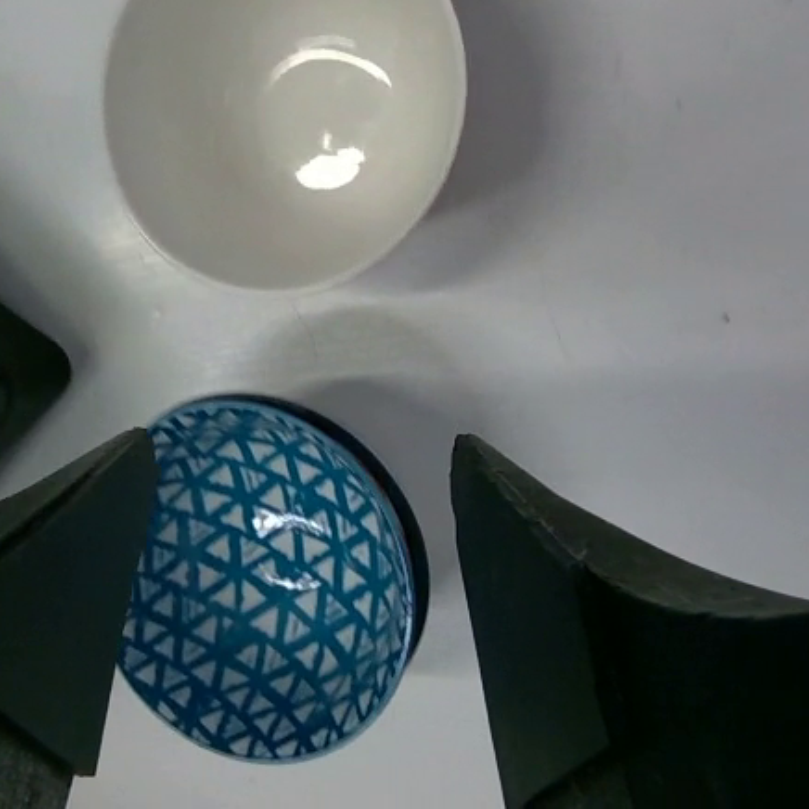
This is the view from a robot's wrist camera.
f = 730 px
> The white bowl at <286, 65> — depth? (in cm) Say it as you would aloud.
twenty-six centimetres
> The blue floral bowl at <269, 631> — depth? (in cm) Say it as you would aloud.
twenty-eight centimetres
> State the lateral offset of the white bowl at <286, 65> with respect to the gripper tips. (in cm) Say it as you would aloud.
left one centimetre
